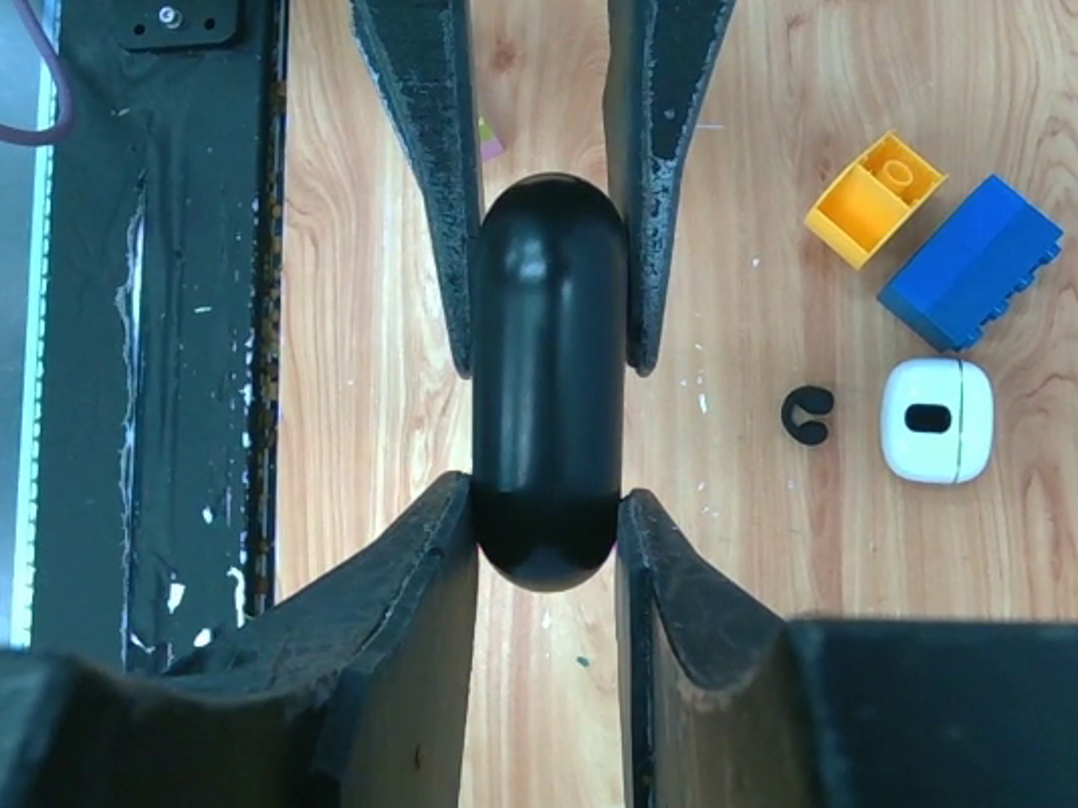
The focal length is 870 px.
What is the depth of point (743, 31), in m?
0.414
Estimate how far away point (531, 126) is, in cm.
42.6
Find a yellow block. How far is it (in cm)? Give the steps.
Pixel: (860, 209)
Opposite edges: (829, 244), (916, 151)
Span in the image = sqrt((916 - 829)**2 + (244 - 151)**2) = 127 px
Actual span ~ 5.6 cm
Distance from the camera = focal length * actual span / span in the image = 870 * 5.6 / 127 = 38.4 cm
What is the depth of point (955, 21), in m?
0.399
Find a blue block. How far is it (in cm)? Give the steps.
Pixel: (951, 289)
Opposite edges: (915, 330), (1030, 206)
Span in the image = sqrt((1030 - 915)**2 + (330 - 206)**2) = 169 px
Actual span ~ 6.8 cm
Distance from the camera = focal length * actual span / span in the image = 870 * 6.8 / 169 = 35.0 cm
